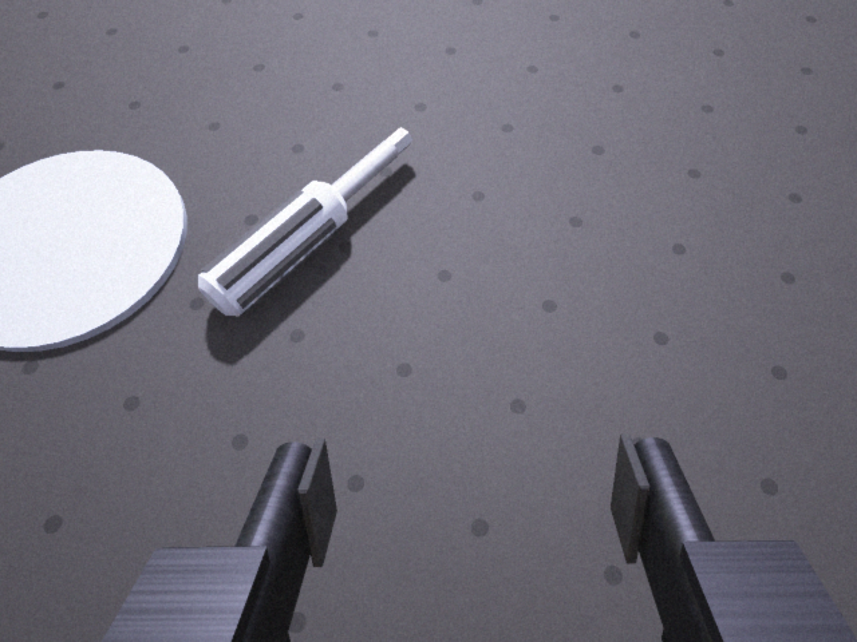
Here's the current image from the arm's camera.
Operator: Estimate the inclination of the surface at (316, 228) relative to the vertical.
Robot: about 37°
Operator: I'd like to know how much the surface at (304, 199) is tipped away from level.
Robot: about 7°
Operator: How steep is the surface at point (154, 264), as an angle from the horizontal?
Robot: about 0°
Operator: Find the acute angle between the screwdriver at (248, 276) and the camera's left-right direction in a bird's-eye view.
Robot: about 50°
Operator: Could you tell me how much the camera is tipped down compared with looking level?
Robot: about 61°
